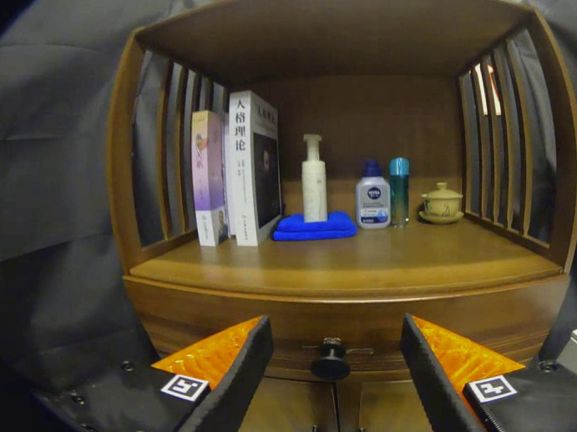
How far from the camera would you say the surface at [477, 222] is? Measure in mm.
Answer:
430 millimetres
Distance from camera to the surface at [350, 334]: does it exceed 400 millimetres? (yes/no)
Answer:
no
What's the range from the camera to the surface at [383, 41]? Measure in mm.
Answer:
345 millimetres
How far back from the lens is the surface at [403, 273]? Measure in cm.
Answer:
26.1 centimetres
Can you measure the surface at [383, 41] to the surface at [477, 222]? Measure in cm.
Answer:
42.0 centimetres
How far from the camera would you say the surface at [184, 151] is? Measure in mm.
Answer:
447 millimetres
